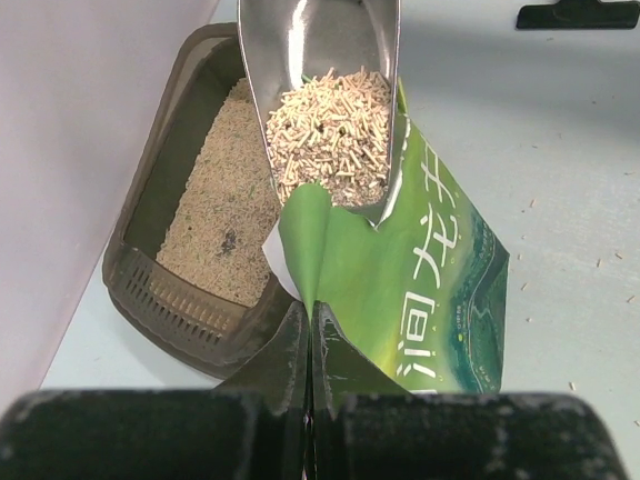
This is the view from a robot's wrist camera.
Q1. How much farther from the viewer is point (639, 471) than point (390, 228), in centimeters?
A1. The gap is 12.1 cm.

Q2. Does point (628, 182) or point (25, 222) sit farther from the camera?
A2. Point (25, 222) is more distant.

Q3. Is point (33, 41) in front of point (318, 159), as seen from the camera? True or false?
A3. False

